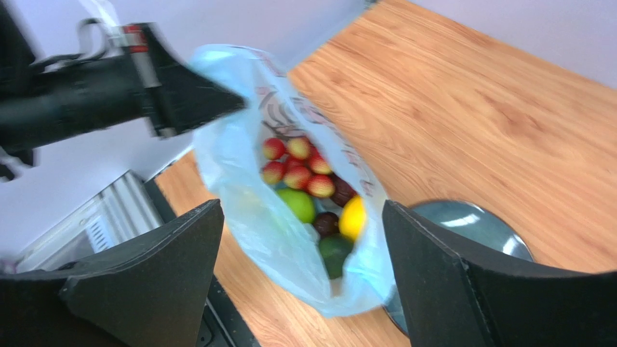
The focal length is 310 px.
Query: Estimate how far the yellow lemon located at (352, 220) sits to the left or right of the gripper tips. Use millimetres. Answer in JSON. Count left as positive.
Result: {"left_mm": -67}
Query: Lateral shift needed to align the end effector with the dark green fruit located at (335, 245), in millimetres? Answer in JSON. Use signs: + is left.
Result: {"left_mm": -44}
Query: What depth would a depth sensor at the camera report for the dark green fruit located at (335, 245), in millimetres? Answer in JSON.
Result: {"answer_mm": 446}
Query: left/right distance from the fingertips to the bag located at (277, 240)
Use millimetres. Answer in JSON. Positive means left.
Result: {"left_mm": 36}
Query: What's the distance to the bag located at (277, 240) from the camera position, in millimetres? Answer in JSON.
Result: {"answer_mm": 421}
